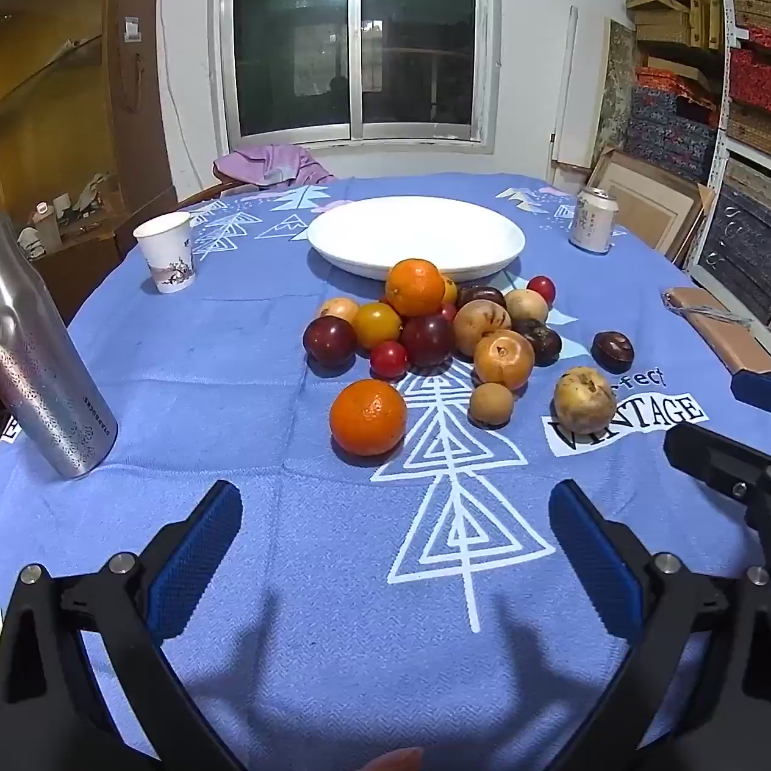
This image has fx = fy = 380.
Could you tell me whether the orange at (368, 416) would fit into a gap 20 millimetres wide? Yes or no?
Answer: no
camera to the white plate distance pls
Report lengths in millimeters. Number only.
Answer: 455
Which is the more faraway one, the orange at (368, 416) or the paper cup?
Answer: paper cup
How far do you reckon the orange at (368, 416) is from the paper cup at (164, 238)? Report lengths in millimeters. Number only.
Answer: 327
